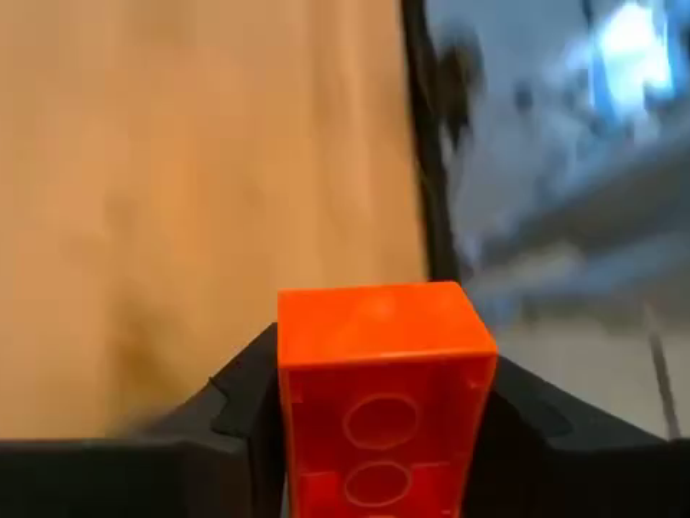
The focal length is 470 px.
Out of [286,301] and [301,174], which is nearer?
[286,301]

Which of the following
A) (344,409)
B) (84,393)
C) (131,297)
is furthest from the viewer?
(131,297)

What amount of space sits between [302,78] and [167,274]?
0.711 ft

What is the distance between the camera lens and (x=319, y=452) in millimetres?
76

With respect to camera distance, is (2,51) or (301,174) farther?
(301,174)

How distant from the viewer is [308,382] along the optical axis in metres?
0.07

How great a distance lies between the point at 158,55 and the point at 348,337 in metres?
0.35

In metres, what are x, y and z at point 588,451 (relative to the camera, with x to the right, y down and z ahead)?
(0.027, 0.021, 0.052)

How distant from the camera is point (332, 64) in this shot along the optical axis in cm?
43.3

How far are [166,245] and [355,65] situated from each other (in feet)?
0.86

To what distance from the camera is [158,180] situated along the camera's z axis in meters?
0.31

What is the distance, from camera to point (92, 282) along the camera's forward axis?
27.4 centimetres

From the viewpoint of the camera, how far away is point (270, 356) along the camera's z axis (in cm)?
8.3

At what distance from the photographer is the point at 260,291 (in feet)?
1.08

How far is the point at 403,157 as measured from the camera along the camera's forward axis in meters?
0.45

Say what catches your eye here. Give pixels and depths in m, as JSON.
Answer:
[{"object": "orange-red block", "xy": [384, 377], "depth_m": 0.070}]

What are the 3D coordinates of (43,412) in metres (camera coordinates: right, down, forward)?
(-0.166, 0.084, 0.242)

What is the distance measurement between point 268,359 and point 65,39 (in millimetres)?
333
